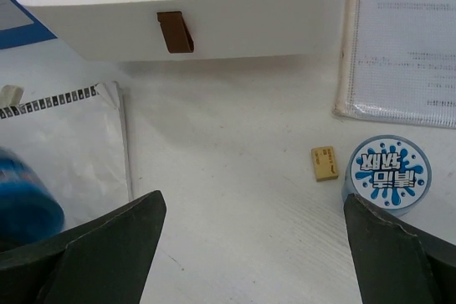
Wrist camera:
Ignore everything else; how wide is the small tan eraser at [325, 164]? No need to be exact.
2 centimeters
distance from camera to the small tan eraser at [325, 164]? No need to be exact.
33 centimeters
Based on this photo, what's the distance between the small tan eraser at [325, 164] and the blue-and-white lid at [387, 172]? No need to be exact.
8 centimeters
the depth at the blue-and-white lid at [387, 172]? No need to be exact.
26 centimeters
